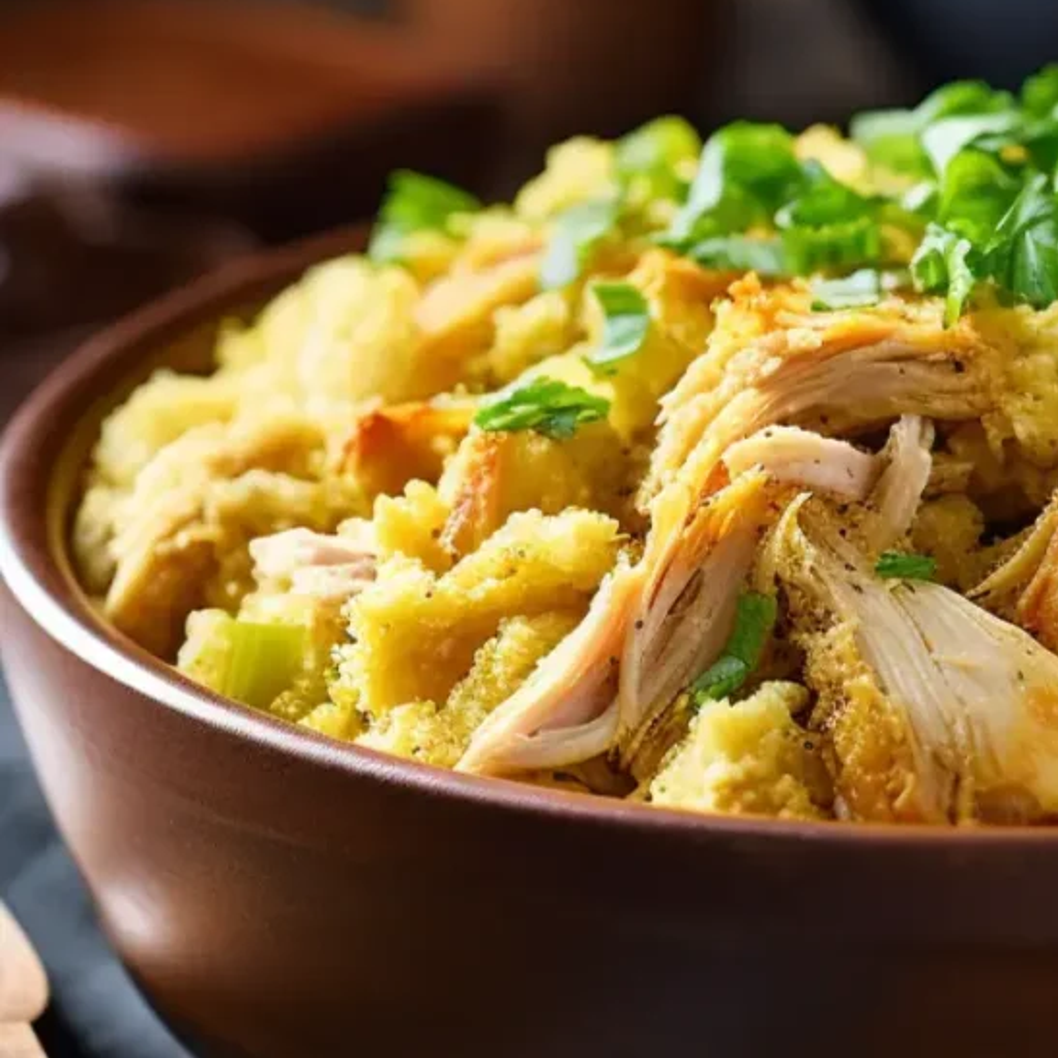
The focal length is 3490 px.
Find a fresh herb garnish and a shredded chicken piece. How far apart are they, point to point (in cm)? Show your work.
Fresh herb garnish: at (542, 409), depth: about 44.8 cm
Shredded chicken piece: at (687, 480), depth: about 43.1 cm
Offset across the image: about 2.2 cm
Depth offset = 44.8 - 43.1 = 1.7 cm
Distance = sqrt(offset across the image^2 + depth offset^2) = sqrt(2.2^2 + 1.7^2) = 2.8 cm
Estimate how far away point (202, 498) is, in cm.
46.7
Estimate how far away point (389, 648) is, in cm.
42.8
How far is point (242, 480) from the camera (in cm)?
46.9
